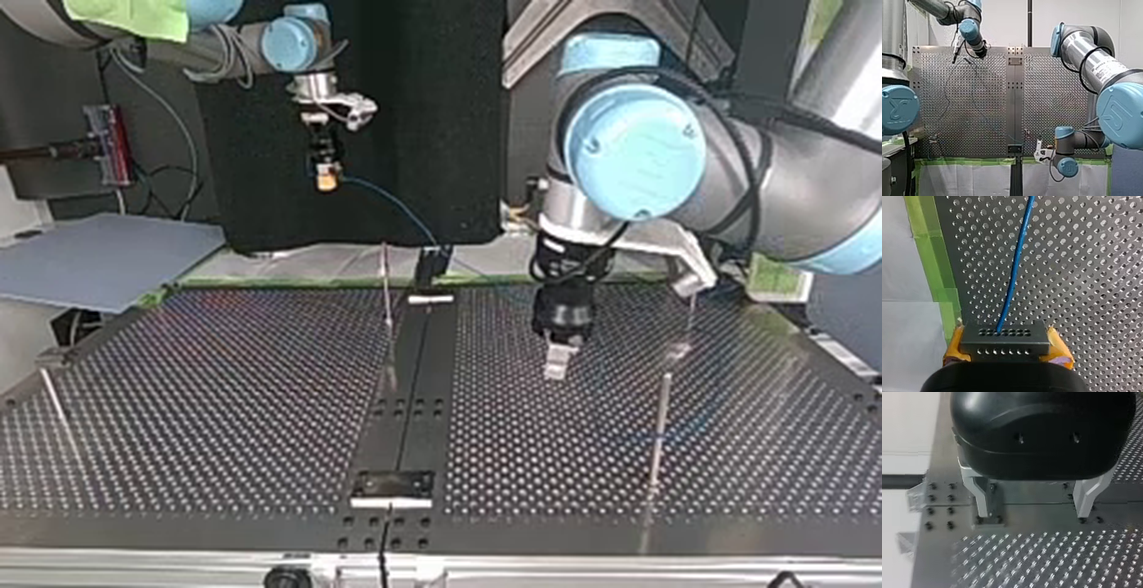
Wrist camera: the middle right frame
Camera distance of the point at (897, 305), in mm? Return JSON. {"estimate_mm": 468}
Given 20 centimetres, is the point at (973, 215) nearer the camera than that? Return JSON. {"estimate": false}
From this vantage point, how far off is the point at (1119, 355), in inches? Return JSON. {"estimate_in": 18.4}
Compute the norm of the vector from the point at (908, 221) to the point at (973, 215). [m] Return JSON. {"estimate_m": 0.110}
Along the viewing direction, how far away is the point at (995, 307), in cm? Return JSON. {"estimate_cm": 44.9}
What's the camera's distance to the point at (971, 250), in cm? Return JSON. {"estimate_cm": 41.2}
